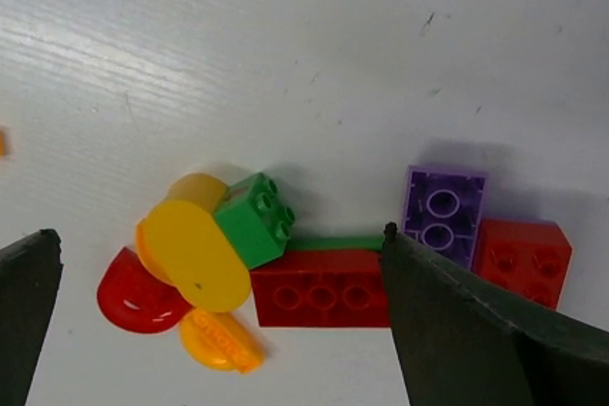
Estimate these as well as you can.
Prompt: For a person standing where the camera is and facing the same way, which hand, left or right, is farther from the purple brick at (444,212)?
Response: left

Prompt: If this photo were mirrored horizontally, on which side of the gripper would the purple brick at (444,212) appear, right or left?
Response: left

Prompt: If the image were flipped so that up becomes down, which side of the long red brick at (323,289) would the small red brick at (524,259) be on, left or right?
Response: right

Prompt: If a cloth is pulled across the picture starting from the left edge, which gets covered first: the green brick at (256,218) or the small red brick at (524,259)?
Response: the green brick

Prompt: Turn the image upside down: which of the long red brick at (323,289) or the green brick at (256,218) would now appear higher?
Response: the long red brick

